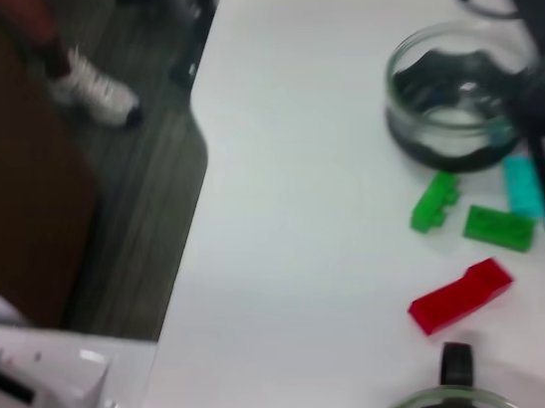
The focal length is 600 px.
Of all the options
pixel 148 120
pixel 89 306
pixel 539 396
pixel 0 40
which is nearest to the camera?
pixel 539 396

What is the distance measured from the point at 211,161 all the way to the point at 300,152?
0.05m

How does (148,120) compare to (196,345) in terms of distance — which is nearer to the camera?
(196,345)

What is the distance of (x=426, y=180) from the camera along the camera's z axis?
12.95 inches

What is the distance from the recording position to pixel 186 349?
0.963 ft

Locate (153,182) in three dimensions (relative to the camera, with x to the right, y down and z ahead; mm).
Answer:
(-243, -44, 1240)

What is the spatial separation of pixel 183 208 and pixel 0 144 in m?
0.38

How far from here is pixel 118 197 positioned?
1.23 metres

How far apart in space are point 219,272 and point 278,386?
6.8 cm

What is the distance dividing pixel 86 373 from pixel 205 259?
525 mm

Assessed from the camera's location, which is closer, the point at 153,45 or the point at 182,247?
the point at 182,247

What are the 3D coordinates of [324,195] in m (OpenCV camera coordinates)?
(0.029, -0.005, 0.332)

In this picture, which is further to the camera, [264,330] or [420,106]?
[420,106]

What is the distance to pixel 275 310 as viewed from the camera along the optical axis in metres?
0.30

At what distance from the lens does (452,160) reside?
30.7cm

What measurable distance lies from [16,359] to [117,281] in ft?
1.11

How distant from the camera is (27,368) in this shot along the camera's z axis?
78.6cm

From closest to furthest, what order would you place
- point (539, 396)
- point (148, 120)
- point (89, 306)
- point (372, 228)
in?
point (539, 396) → point (372, 228) → point (89, 306) → point (148, 120)

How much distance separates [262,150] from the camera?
0.36 m

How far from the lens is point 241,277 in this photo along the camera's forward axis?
0.31 m

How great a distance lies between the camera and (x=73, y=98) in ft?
4.39

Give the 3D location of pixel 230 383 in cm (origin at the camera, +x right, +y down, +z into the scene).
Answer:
(-1.9, 8.4, 28.2)

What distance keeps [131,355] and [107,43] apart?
97.7 centimetres
